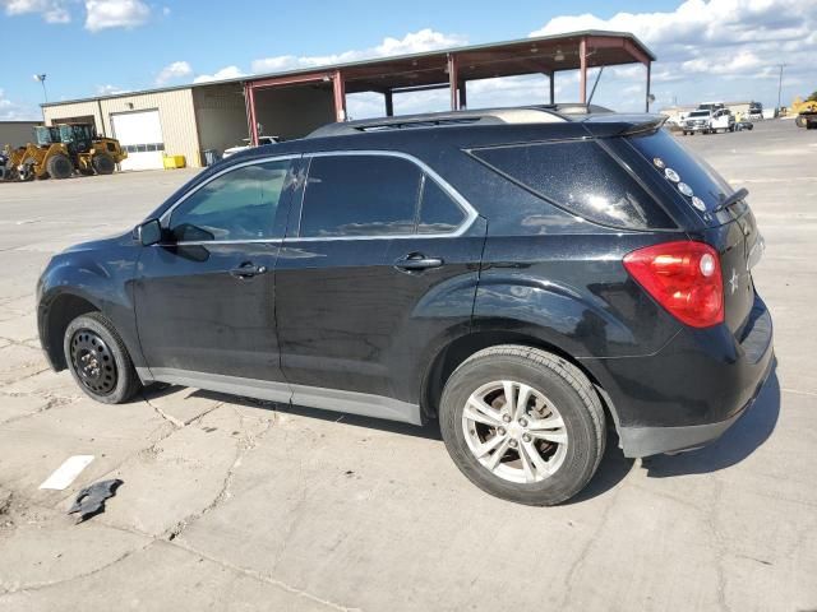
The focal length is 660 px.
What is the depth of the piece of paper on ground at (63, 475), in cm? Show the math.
Opposite edges: (39, 488), (93, 455)
True size ≈ 35.9 cm
Size in pixels = sqrt((93 - 39)^2 + (488 - 455)^2) = 63 px
Distance = focal length * true size / size in pixels = 660 * 35.9 / 63 = 376.1 cm
